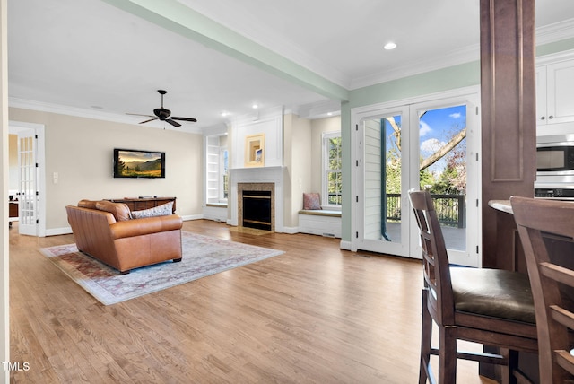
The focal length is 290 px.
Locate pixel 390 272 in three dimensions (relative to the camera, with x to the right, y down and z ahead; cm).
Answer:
(130, 101, 358)

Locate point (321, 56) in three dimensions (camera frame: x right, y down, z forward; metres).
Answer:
(0.47, -1.84, 3.89)

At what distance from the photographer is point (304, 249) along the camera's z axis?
4.84 m

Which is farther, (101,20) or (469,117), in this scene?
(469,117)

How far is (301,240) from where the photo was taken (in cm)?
563

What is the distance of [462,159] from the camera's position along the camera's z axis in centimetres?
460

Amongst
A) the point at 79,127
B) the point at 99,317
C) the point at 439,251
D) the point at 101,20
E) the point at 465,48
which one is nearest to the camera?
the point at 439,251

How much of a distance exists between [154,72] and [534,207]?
4921 millimetres

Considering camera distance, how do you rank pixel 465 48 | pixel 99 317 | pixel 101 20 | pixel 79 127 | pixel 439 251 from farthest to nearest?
pixel 79 127 > pixel 465 48 > pixel 101 20 > pixel 99 317 > pixel 439 251

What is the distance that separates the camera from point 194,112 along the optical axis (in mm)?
6906

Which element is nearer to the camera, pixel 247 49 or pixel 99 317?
pixel 99 317

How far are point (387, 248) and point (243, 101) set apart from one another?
4.04 metres

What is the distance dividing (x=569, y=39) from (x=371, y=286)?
3445 mm

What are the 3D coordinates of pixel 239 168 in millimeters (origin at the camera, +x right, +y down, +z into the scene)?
(-1208, -610, 7316)

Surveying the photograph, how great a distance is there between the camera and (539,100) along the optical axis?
10.4ft

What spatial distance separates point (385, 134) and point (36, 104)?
6979 mm

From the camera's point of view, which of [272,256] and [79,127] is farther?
[79,127]

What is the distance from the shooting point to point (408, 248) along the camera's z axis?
13.9ft

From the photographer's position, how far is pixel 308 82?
3955 mm

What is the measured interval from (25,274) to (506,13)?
17.2ft

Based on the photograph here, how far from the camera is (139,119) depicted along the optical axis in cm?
739

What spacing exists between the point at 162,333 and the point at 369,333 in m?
1.54

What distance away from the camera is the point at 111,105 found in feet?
20.5
